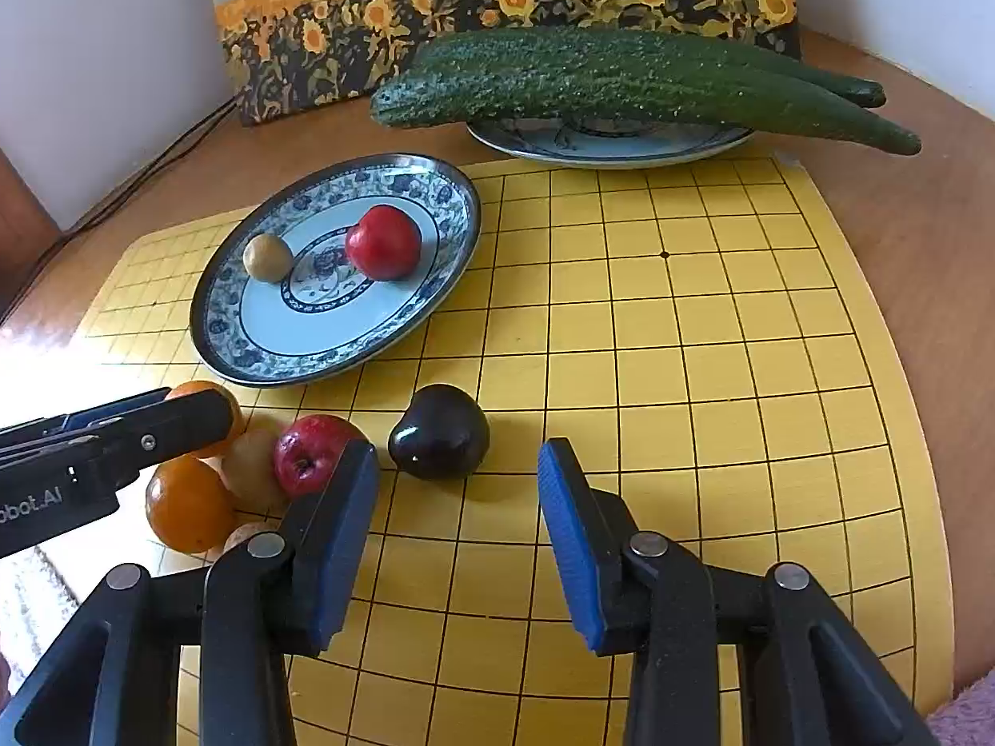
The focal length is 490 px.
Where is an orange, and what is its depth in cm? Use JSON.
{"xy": [186, 500], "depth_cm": 13.6}
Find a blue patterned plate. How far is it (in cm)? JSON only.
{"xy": [315, 324], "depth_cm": 20.4}
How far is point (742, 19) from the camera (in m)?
0.262
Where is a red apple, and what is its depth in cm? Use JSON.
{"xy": [381, 245], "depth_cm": 18.9}
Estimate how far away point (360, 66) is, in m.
0.360
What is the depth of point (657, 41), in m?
0.196
